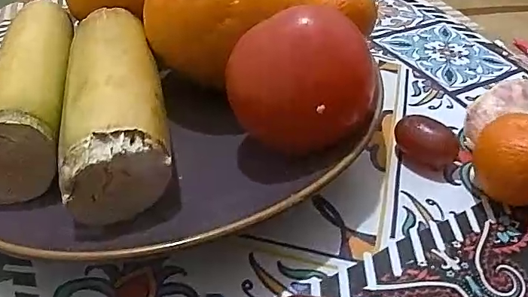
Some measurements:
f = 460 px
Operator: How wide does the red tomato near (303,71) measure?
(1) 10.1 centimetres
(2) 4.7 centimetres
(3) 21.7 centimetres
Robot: 2
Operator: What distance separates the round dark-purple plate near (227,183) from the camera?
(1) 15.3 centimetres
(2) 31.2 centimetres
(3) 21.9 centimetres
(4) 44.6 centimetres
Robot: 1
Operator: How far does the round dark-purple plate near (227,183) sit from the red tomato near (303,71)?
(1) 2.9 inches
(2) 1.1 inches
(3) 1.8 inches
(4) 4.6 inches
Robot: 3
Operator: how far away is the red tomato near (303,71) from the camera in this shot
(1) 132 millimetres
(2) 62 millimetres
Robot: 1
